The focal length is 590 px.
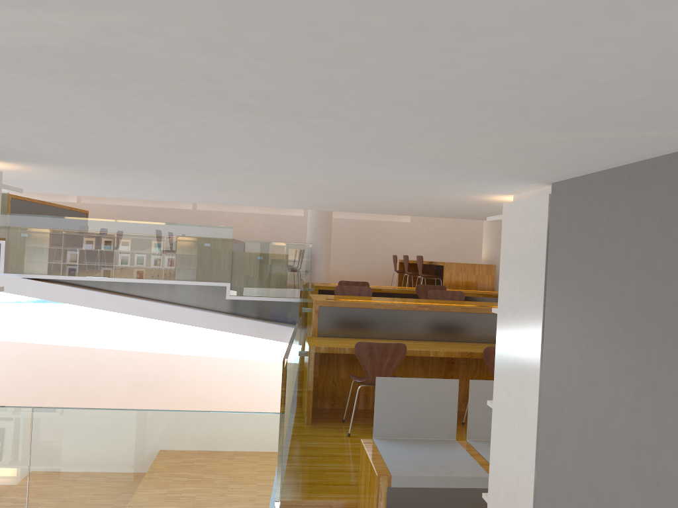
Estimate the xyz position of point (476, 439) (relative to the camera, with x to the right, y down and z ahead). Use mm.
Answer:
(751, 1015, 3210)

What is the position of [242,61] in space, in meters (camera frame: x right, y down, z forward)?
(-0.12, -0.24, 0.74)

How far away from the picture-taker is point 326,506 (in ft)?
10.3

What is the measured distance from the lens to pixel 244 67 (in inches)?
30.1

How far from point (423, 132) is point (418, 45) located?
0.45 meters

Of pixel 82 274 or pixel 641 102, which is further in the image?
pixel 82 274

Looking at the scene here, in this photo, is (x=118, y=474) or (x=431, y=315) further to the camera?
(x=431, y=315)

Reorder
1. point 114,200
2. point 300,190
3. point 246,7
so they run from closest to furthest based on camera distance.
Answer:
point 246,7 < point 300,190 < point 114,200

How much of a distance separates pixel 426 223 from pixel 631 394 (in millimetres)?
10950

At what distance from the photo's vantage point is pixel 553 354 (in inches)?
63.2

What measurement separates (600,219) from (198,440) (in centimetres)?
228

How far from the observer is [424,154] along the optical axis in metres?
1.32

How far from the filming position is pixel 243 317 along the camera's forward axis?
812 centimetres

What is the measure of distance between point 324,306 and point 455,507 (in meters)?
2.23

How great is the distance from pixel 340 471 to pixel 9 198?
6.12 meters

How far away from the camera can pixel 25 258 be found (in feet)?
24.6

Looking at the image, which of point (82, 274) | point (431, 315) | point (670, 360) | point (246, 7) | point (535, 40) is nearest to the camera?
point (246, 7)

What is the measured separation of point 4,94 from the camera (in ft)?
3.19

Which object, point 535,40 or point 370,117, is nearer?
point 535,40

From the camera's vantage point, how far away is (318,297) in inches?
210

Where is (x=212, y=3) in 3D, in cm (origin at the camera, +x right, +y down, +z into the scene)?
(-12, -24, 57)

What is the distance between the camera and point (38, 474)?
287cm

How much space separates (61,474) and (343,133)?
8.44 ft
